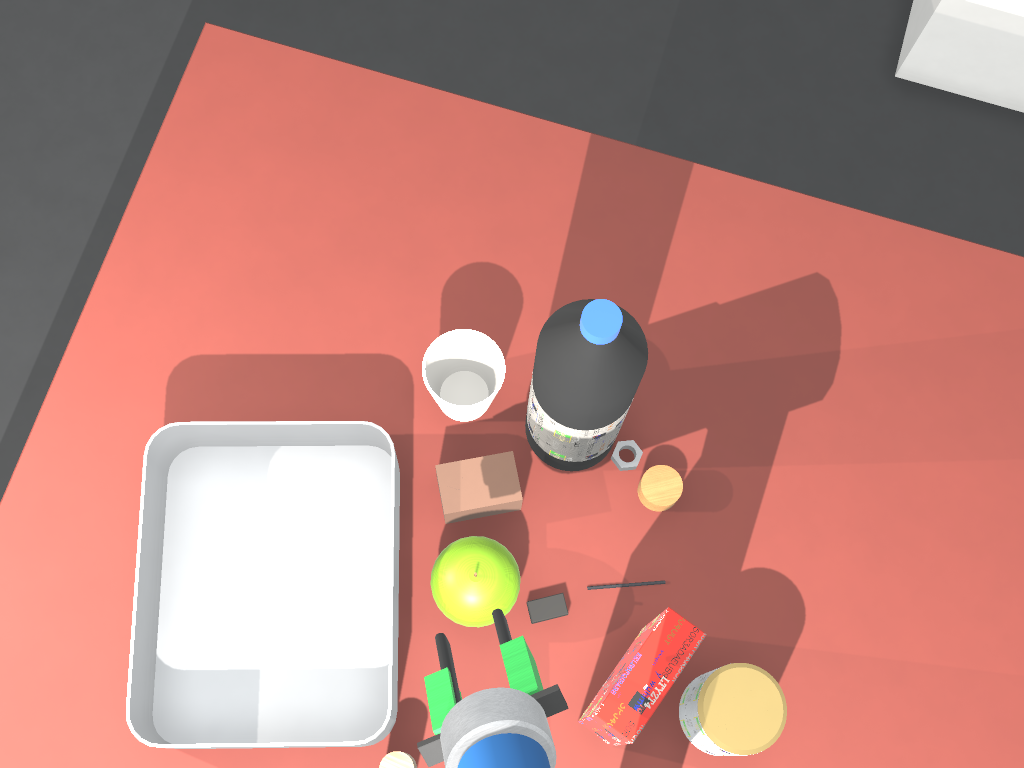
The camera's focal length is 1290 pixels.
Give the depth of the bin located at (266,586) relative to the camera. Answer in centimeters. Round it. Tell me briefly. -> Seen from the camera, the bin located at (266,586) lies at a depth of 118 centimetres.
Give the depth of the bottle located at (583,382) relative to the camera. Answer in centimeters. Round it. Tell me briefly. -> Seen from the camera, the bottle located at (583,382) lies at a depth of 98 centimetres.
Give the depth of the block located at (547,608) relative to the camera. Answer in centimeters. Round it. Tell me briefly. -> Seen from the camera, the block located at (547,608) lies at a depth of 117 centimetres.
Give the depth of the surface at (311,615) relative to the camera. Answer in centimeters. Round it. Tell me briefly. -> Seen from the camera, the surface at (311,615) lies at a depth of 117 centimetres.
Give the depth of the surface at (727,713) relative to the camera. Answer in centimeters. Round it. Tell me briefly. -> Seen from the camera, the surface at (727,713) lies at a depth of 105 centimetres.
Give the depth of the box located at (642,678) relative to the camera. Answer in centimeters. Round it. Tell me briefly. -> Seen from the camera, the box located at (642,678) lies at a depth of 100 centimetres.
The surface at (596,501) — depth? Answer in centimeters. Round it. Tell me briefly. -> The range from the camera to the surface at (596,501) is 121 centimetres.
